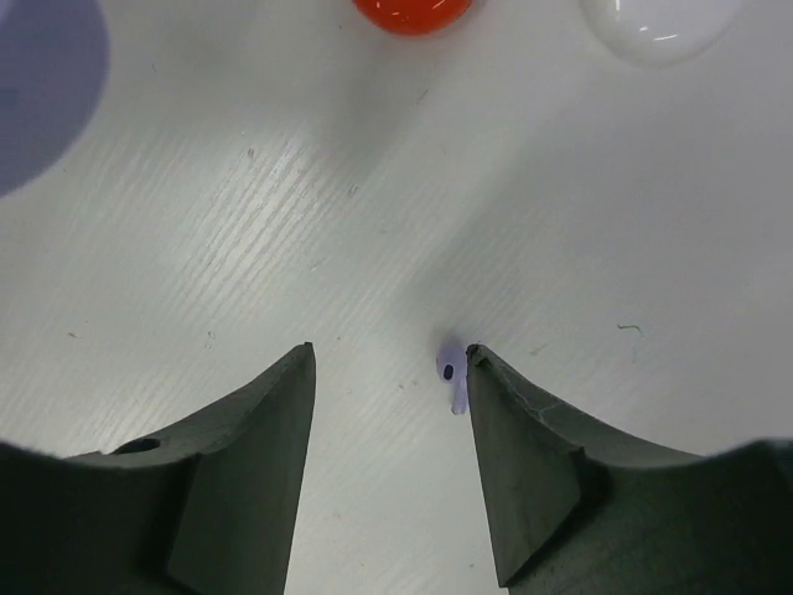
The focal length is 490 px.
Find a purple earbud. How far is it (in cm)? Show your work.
Pixel: (452, 360)
Edge pixels: (450, 341), (453, 412)
Size in pixels = √((453 − 450)² + (412 − 341)²) = 71 px
Actual size ≈ 3.2 cm
Depth = focal length × actual size / size in pixels = 490 × 3.2 / 71 = 22.1 cm
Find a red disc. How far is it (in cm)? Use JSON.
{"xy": [409, 17], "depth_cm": 15.8}
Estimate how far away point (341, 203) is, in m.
0.19
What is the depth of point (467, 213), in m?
0.19
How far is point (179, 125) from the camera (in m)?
0.19
